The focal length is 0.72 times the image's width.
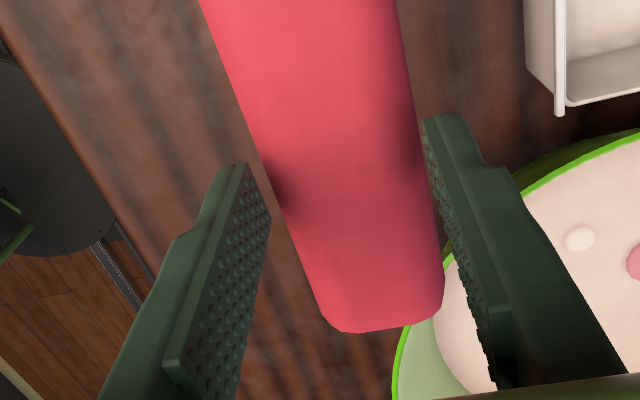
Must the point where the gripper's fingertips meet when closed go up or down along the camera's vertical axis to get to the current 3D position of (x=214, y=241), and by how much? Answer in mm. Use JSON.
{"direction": "down", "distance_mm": 23}

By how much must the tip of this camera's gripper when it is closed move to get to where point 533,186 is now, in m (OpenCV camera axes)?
(0.141, 0.004, 0.177)

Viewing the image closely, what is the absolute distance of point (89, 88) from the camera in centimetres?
42.1

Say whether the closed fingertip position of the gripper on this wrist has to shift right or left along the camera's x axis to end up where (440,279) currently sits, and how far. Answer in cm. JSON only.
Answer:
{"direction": "right", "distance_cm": 3.6}

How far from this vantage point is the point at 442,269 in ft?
0.558

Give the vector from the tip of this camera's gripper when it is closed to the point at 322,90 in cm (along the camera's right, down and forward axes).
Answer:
(-0.6, -1.5, -2.4)

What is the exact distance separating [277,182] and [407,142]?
4.0cm

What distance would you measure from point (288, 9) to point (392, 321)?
0.112m

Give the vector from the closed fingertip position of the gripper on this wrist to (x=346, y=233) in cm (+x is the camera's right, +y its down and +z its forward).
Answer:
(0.2, 2.4, 0.1)

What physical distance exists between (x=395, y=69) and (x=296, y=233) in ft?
0.200

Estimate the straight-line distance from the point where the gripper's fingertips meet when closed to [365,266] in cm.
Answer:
3.7

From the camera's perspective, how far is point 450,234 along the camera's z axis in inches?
4.18

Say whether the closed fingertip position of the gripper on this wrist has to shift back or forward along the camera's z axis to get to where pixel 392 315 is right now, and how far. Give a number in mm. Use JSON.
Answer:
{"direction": "forward", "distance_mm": 21}

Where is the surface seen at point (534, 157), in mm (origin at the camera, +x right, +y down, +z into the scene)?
(204, -40, 443)

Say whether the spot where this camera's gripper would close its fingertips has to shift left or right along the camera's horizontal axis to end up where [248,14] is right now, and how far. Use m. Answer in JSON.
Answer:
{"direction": "left", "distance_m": 0.024}

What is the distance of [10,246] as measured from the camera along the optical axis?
1.004 meters

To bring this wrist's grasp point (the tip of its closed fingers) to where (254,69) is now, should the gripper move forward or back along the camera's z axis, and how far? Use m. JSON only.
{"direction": "back", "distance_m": 0.026}

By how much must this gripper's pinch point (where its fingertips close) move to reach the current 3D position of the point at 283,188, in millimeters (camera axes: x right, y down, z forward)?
(-18, 10, -4)

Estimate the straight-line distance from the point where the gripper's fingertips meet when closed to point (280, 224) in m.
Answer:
0.358

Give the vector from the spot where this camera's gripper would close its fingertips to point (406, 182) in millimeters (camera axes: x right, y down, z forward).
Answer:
(19, 8, -7)
